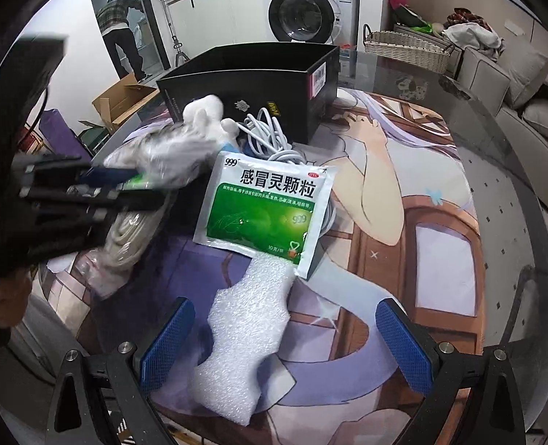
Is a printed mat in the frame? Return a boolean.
True
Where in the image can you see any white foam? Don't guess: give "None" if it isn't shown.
(245, 331)
